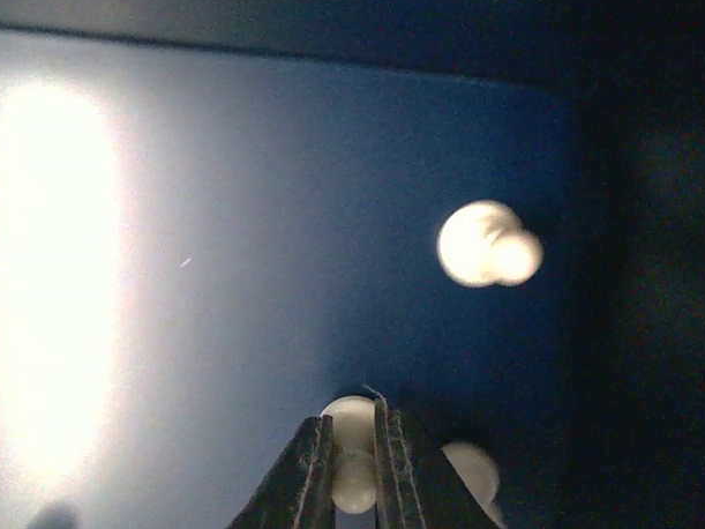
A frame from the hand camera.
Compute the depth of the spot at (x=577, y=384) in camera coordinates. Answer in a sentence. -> The estimated depth of the spot at (x=577, y=384) from the camera is 106 mm.
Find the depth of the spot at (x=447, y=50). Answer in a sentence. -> Looking through the camera, the spot at (x=447, y=50) is about 84 mm away.
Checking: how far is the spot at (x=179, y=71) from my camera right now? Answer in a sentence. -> The distance from the camera to the spot at (x=179, y=71) is 92 mm.
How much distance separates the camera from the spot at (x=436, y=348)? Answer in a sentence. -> The distance from the camera to the spot at (x=436, y=348) comes out to 103 mm.
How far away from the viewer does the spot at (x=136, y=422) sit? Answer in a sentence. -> Relative to the camera, the spot at (x=136, y=422) sits at a depth of 102 mm.
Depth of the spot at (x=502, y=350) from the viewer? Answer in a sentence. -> From the lens, the spot at (x=502, y=350) is about 104 mm away.
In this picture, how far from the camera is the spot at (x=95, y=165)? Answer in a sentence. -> The camera is separated from the spot at (x=95, y=165) by 94 mm.
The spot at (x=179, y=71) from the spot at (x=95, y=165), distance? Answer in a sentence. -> The distance from the spot at (x=179, y=71) to the spot at (x=95, y=165) is 24 mm.
